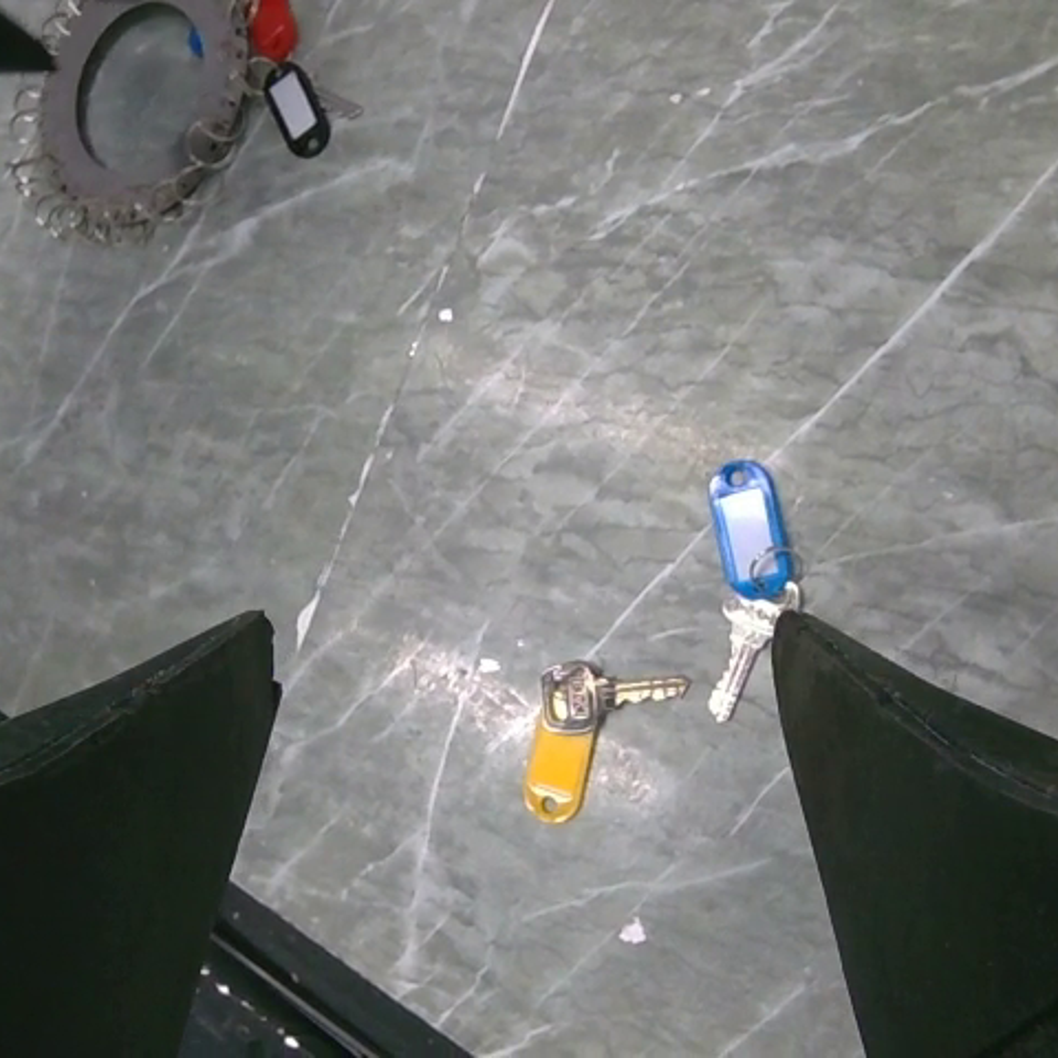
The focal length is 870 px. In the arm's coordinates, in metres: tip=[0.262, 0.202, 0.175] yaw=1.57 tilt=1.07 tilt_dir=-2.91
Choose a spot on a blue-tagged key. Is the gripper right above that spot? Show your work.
Blue-tagged key: at (759, 563)
Where the gripper would land: (727, 641)
Error right in the picture ≈ 0.013 m
Error up in the picture ≈ 0.026 m
Picture right, in the arm's axes = (cos(yaw), sin(yaw)) = (cos(1.57), sin(1.57)) = (0.001, 1.000)
Picture up, in the arm's axes = (-sin(yaw), cos(yaw)) = (-1.000, 0.001)
Move = error right × picture right + error up × picture up = 0.013 × (0.001, 1.000) + 0.026 × (-1.000, 0.001) = (-0.026, 0.013) m
Goal = tip + move = (0.262, 0.202) + (-0.026, 0.013) = (0.236, 0.215) m
Distance to move = √((-0.026)² + 0.013²) = 0.029 m
Lined up (within 0.02 m)? 0.029 ≥ 0.02, so no
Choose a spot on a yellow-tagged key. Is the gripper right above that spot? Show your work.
Yellow-tagged key: at (576, 693)
Where the gripper would land: (727, 641)
Error right in the picture ≈ -0.054 m
Error up in the picture ≈ -0.018 m
Picture right, in the arm's axes = (cos(yaw), sin(yaw)) = (cos(1.57), sin(1.57)) = (0.001, 1.000)
Picture up, in the arm's axes = (-sin(yaw), cos(yaw)) = (-1.000, 0.001)
Move = error right × picture right + error up × picture up = -0.054 × (0.001, 1.000) + (-0.018) × (-1.000, 0.001) = (0.018, -0.054) m
Goal = tip + move = (0.262, 0.202) + (0.018, -0.054) = (0.280, 0.148) m
Distance to move = √(0.018² + (-0.054)²) = 0.057 m
Lined up (within 0.02 m)? 0.057 ≥ 0.02, so no
